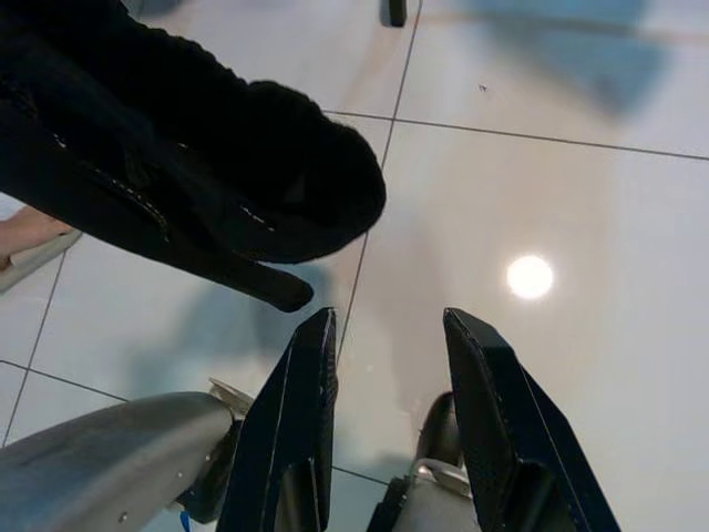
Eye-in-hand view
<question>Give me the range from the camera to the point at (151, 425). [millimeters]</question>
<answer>299 mm.</answer>
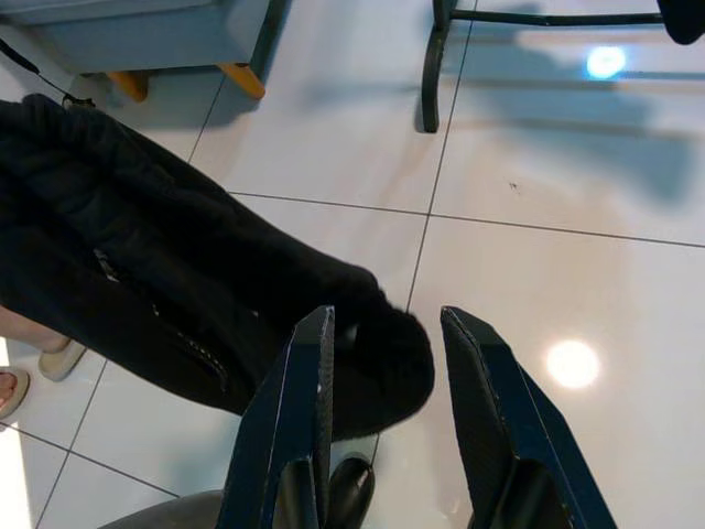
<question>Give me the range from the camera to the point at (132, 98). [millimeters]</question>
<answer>1187 mm.</answer>
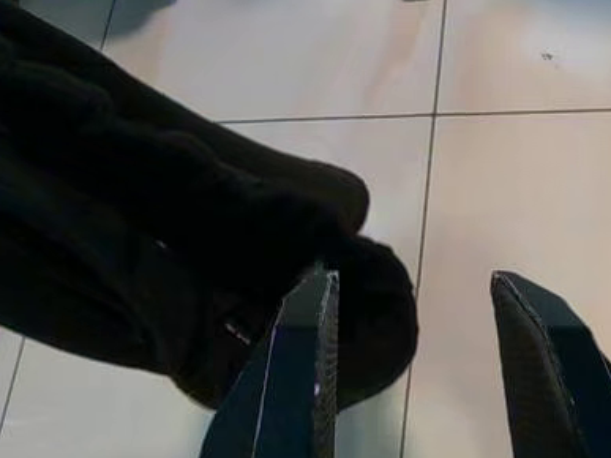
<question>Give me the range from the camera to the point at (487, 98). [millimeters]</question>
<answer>802 mm.</answer>
